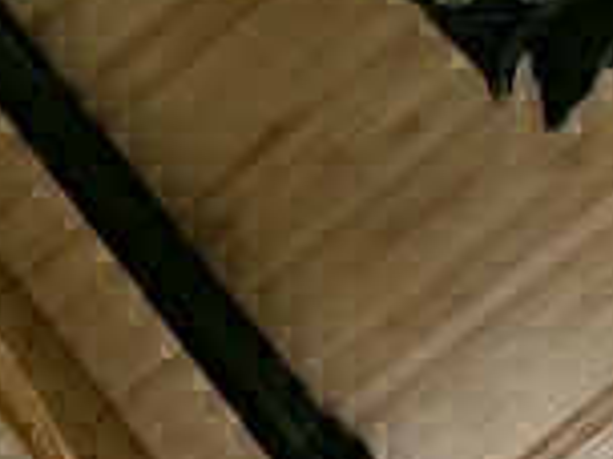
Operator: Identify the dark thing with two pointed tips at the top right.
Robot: probably the gripper's fingers
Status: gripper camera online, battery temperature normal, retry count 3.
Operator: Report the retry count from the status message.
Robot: 3
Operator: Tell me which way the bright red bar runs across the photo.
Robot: The bar is black, not red; it runs diagonally.
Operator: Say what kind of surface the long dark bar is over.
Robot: a wood-grain surface
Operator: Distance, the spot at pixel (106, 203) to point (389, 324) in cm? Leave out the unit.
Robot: 11.7
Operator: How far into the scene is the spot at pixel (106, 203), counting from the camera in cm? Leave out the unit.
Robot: 37.6
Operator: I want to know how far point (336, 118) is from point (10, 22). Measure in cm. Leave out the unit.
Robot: 12.2
